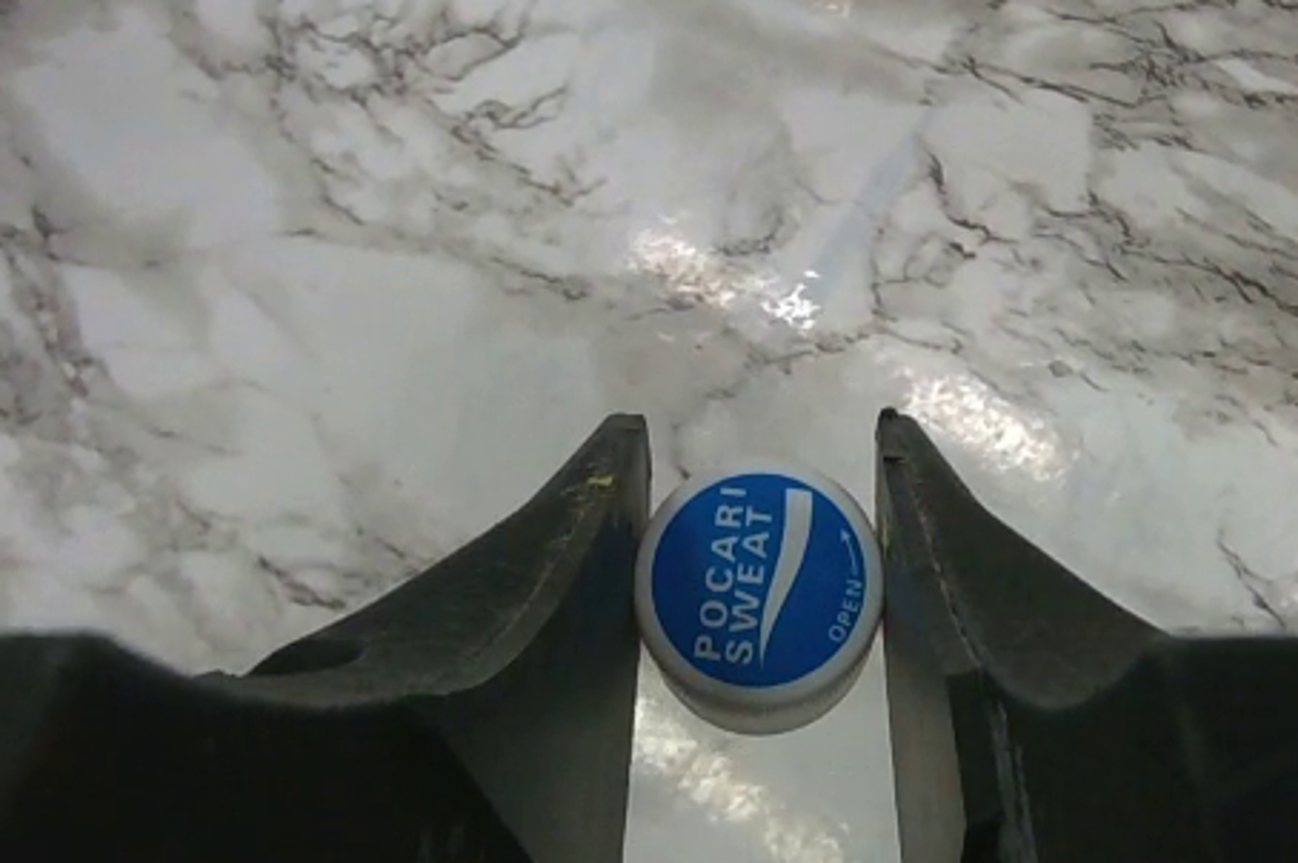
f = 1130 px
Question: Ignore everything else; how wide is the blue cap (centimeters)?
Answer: 2.7cm

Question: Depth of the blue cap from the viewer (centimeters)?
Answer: 12.7cm

